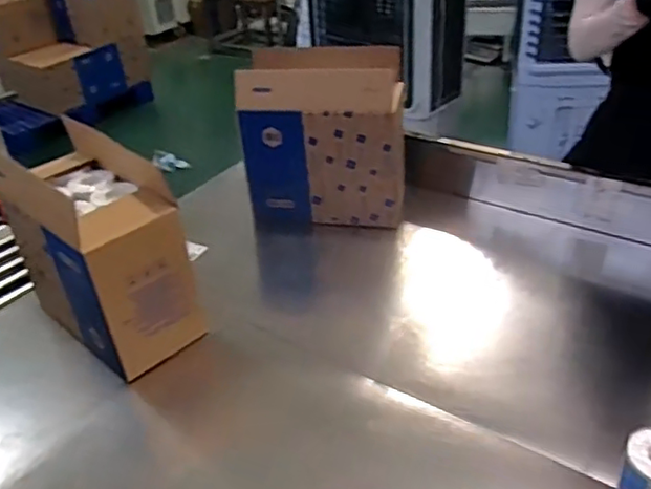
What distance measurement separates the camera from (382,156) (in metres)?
1.670

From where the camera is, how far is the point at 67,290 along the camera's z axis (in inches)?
53.36

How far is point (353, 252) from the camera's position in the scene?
1877 millimetres

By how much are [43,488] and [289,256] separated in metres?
0.936

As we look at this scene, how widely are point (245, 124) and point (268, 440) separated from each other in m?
0.852

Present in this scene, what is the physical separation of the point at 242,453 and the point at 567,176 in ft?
3.572

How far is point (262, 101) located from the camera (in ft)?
5.324

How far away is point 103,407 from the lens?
132.7cm

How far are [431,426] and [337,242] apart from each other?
0.770m

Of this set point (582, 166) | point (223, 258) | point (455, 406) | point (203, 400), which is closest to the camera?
point (203, 400)

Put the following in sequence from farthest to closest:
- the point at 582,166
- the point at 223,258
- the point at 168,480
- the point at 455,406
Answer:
the point at 223,258 > the point at 582,166 > the point at 455,406 > the point at 168,480

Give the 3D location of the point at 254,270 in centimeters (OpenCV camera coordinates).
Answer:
(-22.7, 8.2, 205.1)

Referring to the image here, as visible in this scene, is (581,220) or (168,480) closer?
(168,480)

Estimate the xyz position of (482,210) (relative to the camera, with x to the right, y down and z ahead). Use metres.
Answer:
(0.459, -0.100, 1.893)

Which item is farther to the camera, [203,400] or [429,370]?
[429,370]

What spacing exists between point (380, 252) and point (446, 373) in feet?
1.461

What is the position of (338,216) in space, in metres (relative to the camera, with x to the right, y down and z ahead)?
(0.035, -0.078, 1.805)

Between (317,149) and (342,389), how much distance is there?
681 millimetres

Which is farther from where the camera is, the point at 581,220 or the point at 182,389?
the point at 581,220

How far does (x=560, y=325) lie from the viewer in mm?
1811

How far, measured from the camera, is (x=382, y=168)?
5.586 ft

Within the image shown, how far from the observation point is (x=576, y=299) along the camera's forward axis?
178.2 centimetres

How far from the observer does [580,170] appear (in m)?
1.676
